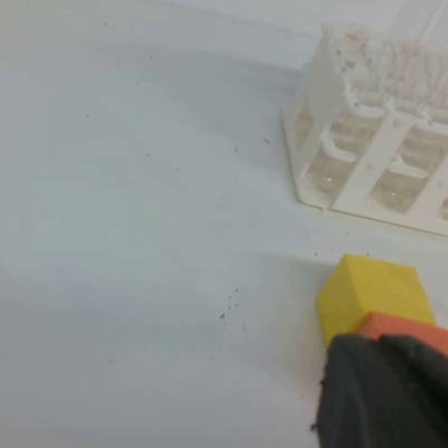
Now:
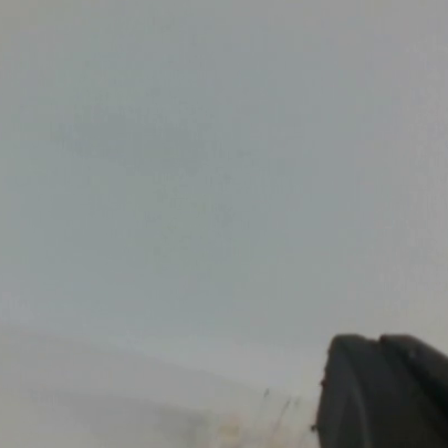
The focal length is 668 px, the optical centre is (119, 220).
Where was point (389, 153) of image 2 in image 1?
out of view
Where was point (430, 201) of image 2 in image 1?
out of view
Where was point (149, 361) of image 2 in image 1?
[215, 1]
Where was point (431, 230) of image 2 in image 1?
out of view
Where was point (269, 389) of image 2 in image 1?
[363, 20]
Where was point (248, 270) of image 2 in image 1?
out of view
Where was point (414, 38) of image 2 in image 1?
out of view
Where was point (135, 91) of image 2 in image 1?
out of view
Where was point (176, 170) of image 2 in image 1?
out of view
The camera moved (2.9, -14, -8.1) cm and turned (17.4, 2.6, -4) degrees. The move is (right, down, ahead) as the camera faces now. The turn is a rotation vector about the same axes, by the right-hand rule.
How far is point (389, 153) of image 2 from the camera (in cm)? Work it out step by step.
Match in image 1: out of view, so can't triangulate
Estimated depth ≈ 52.7 cm
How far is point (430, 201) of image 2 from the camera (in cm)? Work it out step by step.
Match in image 1: out of view, so can't triangulate
Estimated depth ≈ 54.2 cm
